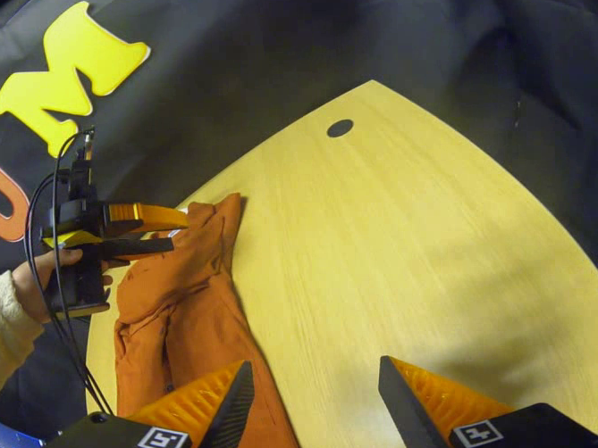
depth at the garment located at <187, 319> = 0.413 m.
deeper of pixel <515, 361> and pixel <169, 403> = Pixel <515, 361>.
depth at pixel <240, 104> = 0.555 m.
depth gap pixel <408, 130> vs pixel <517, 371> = 0.249 m.
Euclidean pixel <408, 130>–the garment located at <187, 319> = 0.488 m.
